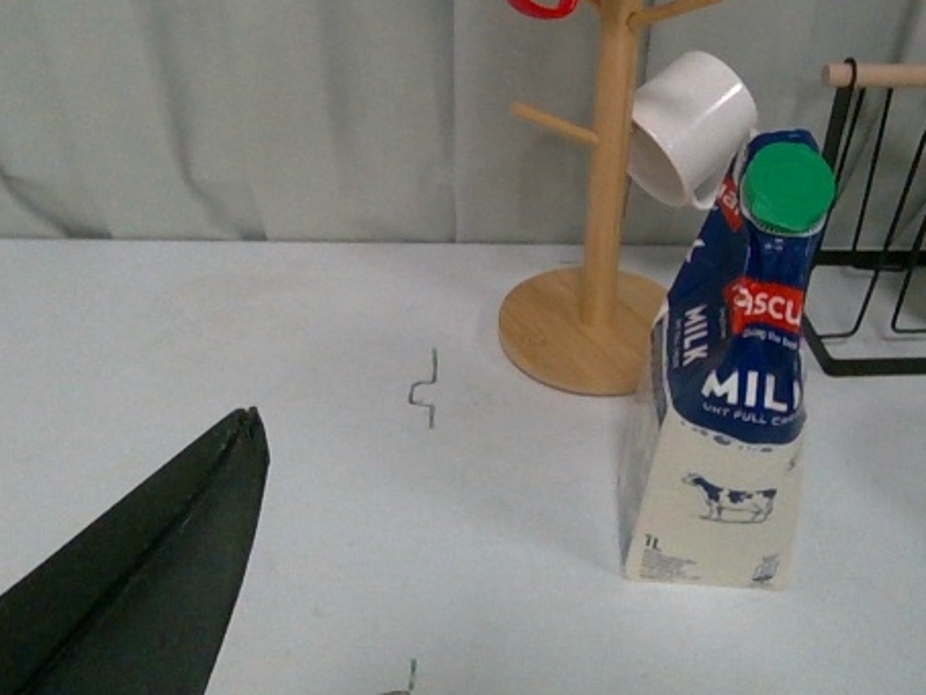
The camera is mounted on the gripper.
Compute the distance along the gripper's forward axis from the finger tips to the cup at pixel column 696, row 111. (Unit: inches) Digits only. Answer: 13.9
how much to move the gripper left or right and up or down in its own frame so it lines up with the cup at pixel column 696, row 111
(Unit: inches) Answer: 3.7 right, 3.6 down
